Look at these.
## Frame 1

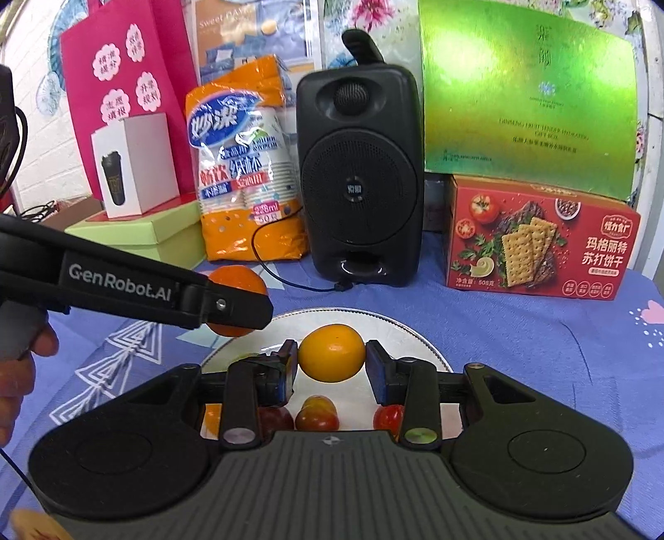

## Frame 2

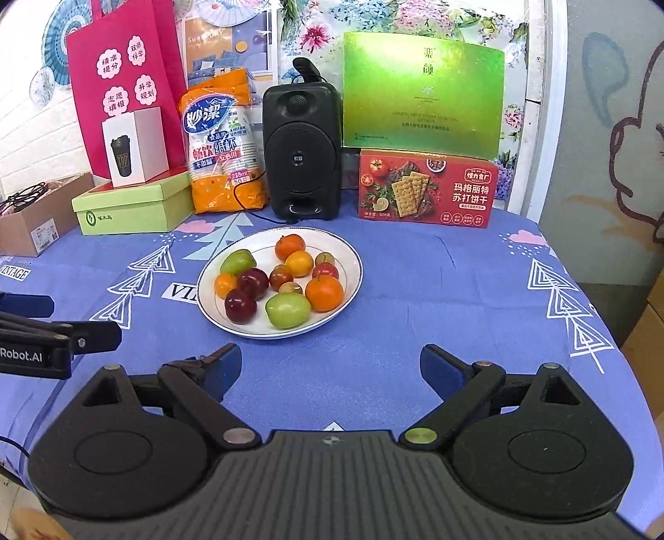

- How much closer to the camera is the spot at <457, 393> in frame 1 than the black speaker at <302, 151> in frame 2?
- 36.4 cm
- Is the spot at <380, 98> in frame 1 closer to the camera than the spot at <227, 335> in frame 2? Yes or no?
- yes
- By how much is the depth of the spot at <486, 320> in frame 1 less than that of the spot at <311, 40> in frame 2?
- 18.0 cm
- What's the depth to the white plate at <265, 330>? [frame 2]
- 31.5 cm
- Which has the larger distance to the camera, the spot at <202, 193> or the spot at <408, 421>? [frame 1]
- the spot at <202, 193>
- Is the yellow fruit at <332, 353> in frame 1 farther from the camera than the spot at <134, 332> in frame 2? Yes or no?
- no
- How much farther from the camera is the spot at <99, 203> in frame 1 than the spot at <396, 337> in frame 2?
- 24.0 cm
